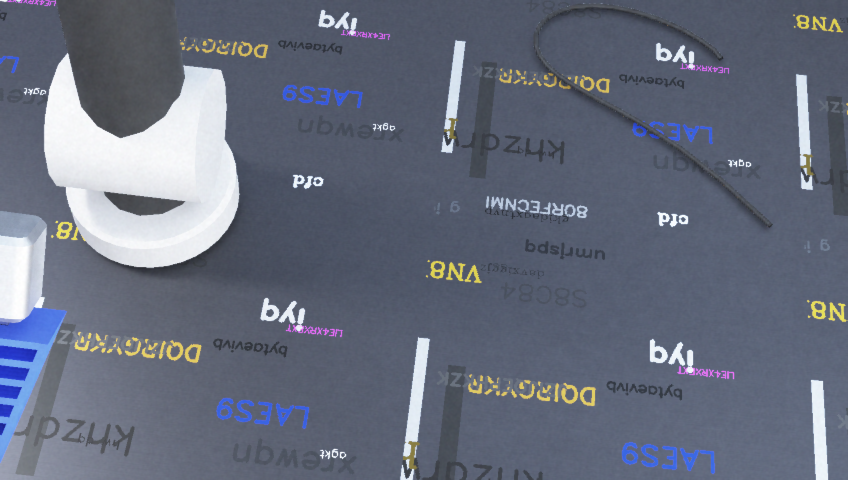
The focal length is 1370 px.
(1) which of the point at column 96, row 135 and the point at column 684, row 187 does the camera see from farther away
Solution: The point at column 684, row 187.
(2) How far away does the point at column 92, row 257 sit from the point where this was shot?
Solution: ~42.4 inches.
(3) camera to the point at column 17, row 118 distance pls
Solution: ~45.2 inches.
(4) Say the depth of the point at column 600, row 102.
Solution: ~46.0 inches.
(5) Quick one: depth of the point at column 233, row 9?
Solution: ~48.0 inches.
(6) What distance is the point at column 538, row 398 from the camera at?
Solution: ~40.2 inches.
